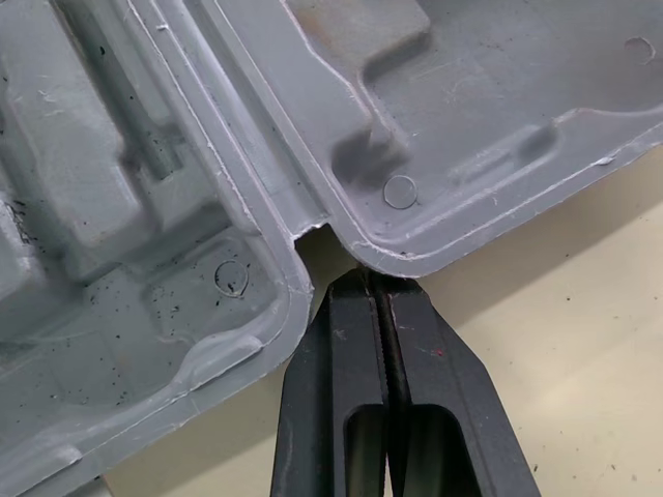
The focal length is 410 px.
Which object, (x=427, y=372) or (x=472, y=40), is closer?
(x=427, y=372)

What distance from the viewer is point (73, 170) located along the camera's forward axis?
8.9 cm

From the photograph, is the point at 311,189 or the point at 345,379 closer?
the point at 345,379

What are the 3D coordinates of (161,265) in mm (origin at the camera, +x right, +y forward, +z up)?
(-40, 95, -4)

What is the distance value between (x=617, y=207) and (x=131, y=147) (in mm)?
116

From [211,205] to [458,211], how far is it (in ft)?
0.174

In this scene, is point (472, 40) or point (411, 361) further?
point (472, 40)

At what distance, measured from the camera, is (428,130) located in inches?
3.87

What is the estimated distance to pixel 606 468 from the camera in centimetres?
9.1

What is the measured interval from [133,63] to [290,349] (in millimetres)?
76

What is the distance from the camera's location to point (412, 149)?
9.7cm

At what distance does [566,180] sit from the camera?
8.1 cm

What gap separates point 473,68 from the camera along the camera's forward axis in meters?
0.101

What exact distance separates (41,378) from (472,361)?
0.097 meters

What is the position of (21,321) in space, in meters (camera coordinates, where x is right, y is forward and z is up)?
(-0.072, 0.094, -0.017)

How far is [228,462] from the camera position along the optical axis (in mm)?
91

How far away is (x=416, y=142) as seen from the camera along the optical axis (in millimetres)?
98

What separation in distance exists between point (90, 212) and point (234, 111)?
38 mm

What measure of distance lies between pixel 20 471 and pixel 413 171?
10.4 centimetres

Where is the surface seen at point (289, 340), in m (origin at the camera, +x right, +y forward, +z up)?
(-0.008, 0.075, -0.017)

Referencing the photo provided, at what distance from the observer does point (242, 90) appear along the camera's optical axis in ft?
0.293
